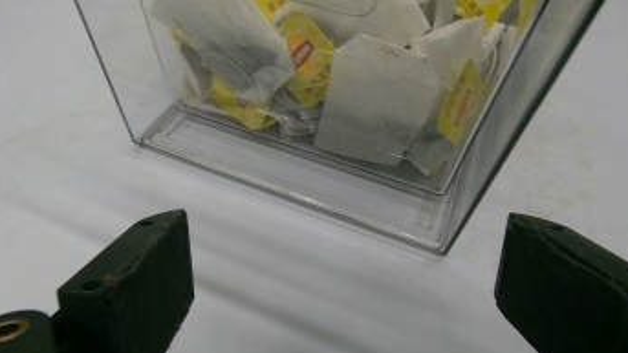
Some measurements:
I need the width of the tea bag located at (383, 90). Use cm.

The estimated width of the tea bag located at (383, 90) is 3.8 cm.

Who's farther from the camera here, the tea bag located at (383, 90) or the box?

Between the tea bag located at (383, 90) and the box, the greater distance from the camera belongs to the box.

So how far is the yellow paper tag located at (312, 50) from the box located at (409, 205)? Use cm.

The distance separating the yellow paper tag located at (312, 50) and the box located at (409, 205) is roughly 7.8 cm.

